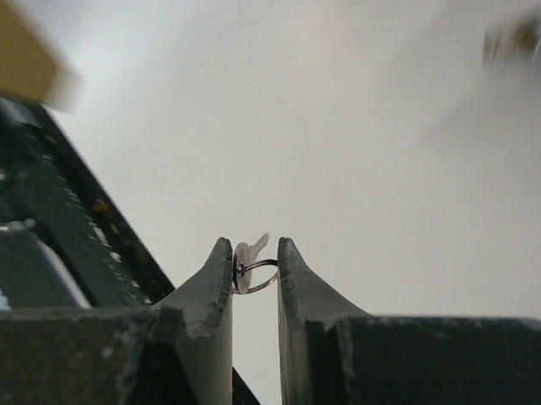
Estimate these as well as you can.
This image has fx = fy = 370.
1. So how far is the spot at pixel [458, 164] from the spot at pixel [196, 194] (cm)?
19.4 cm
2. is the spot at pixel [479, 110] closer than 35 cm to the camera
Yes
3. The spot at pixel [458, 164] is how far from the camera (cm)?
25.1 cm
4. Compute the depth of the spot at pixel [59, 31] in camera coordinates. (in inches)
14.2 in
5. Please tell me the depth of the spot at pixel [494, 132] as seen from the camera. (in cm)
24.8 cm
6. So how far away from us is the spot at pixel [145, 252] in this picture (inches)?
12.2 in
